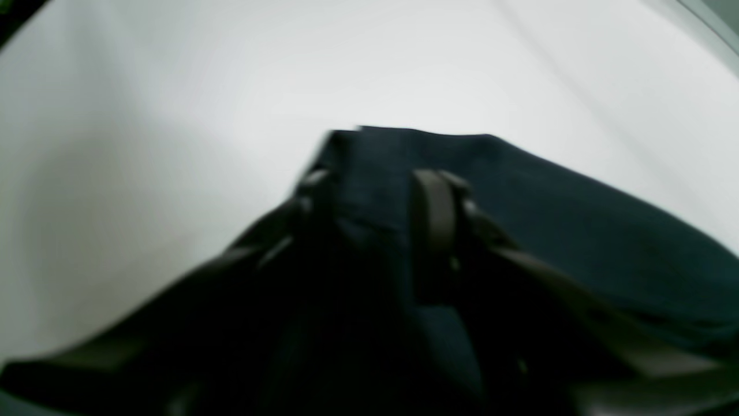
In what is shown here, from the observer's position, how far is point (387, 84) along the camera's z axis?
0.650 feet

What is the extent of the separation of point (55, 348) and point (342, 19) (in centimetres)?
23.0

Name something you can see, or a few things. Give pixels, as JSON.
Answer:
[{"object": "t-shirt", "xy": [578, 243]}]

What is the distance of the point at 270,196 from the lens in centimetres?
15.7

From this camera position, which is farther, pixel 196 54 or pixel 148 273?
pixel 196 54

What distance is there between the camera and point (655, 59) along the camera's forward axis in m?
0.264

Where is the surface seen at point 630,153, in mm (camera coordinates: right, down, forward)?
(176, -40, 215)

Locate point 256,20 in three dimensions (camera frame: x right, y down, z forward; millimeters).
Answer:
(-77, -122, 199)

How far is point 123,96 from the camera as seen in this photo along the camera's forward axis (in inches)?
6.42

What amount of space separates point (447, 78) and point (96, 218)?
209 mm

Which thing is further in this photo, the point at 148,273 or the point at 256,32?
the point at 256,32

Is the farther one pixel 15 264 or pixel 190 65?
pixel 190 65

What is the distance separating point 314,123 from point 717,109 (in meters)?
0.329

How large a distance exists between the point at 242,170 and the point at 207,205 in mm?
24

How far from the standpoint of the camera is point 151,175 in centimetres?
15.0

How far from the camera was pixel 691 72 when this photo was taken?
0.874 feet

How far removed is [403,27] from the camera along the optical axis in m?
0.222

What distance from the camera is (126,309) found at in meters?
0.127
